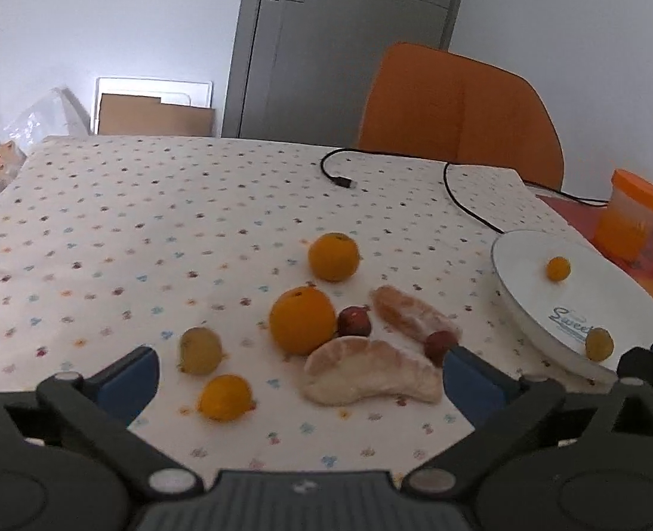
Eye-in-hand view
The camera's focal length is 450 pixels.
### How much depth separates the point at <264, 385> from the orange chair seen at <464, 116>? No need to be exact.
593 mm

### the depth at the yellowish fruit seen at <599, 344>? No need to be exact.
305 mm

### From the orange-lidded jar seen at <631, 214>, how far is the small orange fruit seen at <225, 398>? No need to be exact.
570 mm

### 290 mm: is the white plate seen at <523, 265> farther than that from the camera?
yes

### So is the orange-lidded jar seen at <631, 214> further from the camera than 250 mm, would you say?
yes

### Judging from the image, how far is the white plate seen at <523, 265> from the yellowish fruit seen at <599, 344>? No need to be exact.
115 mm

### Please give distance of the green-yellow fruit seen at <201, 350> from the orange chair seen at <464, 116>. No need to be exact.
784 mm

